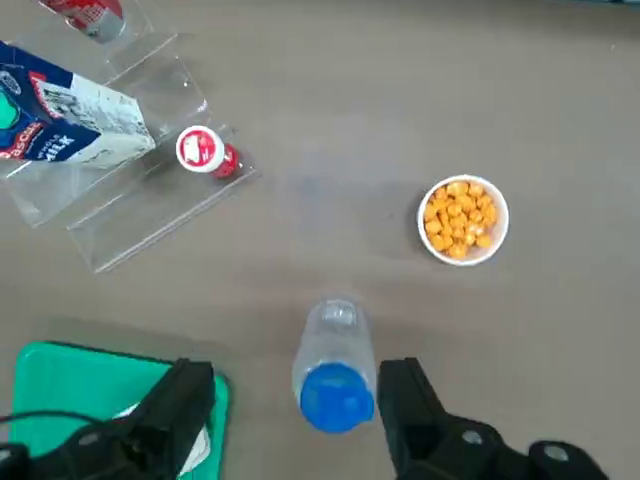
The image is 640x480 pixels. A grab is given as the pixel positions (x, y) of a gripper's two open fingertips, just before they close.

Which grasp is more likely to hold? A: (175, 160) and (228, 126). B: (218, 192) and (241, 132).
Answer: A

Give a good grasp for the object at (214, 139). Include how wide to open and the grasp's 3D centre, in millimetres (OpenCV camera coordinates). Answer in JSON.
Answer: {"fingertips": [[197, 180], [219, 125]], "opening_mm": 75, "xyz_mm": [-148, -117, 495]}

